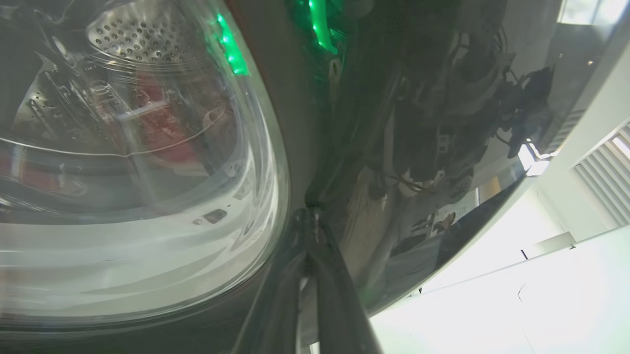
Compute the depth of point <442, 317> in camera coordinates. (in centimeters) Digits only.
112.4
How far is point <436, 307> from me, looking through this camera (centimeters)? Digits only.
112.6
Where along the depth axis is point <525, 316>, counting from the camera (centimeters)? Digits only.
106.0
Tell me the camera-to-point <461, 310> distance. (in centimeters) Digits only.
110.6
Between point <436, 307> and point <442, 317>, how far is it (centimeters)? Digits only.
5.7
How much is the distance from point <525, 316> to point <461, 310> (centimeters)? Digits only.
28.6
